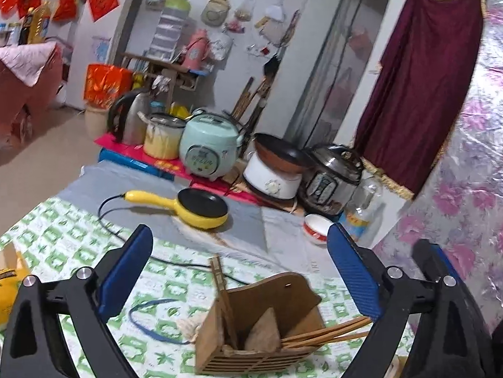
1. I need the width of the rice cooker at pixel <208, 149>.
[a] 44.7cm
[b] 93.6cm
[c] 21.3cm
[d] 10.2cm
c
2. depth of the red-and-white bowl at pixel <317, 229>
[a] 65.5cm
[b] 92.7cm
a
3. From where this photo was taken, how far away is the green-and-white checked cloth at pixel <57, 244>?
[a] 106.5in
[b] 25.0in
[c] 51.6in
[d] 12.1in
d
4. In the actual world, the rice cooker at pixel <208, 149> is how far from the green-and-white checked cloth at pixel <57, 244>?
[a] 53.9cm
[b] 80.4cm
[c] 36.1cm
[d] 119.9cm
a
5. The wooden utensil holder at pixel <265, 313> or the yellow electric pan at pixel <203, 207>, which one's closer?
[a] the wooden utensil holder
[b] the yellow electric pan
a
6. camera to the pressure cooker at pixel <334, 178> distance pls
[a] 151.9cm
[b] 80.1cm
b
